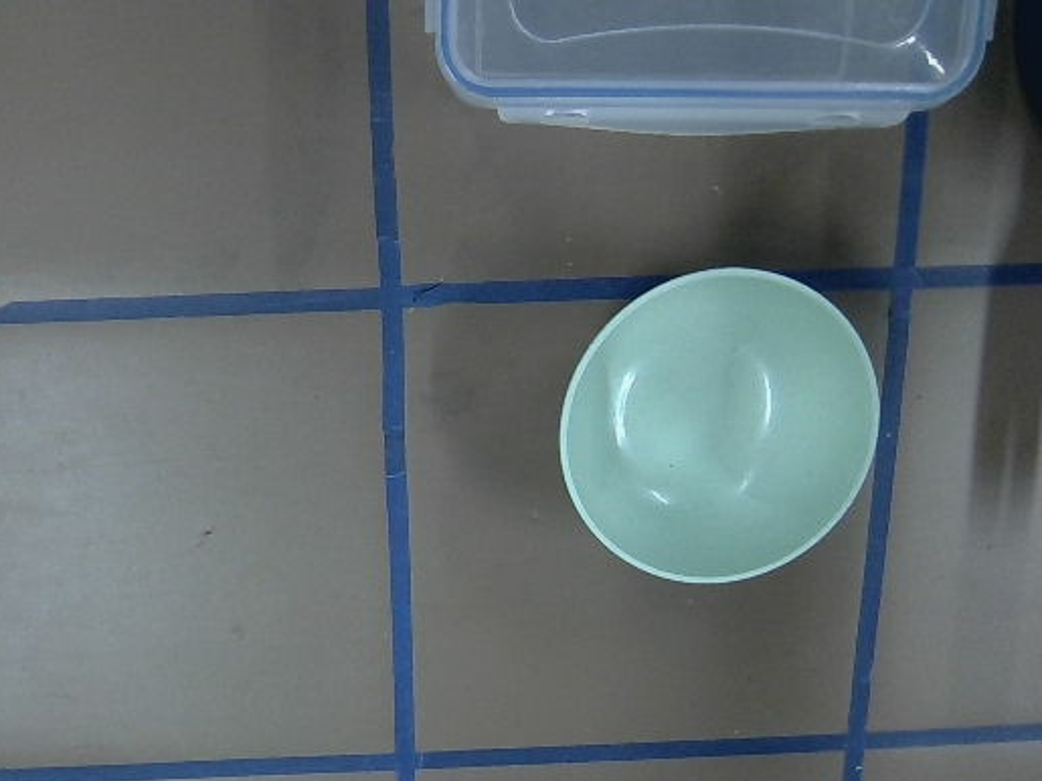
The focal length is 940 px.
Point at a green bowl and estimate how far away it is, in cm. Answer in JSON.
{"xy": [721, 415], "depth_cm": 44.9}
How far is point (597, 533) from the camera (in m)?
0.41
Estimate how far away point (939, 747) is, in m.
0.50
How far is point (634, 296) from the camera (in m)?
0.44
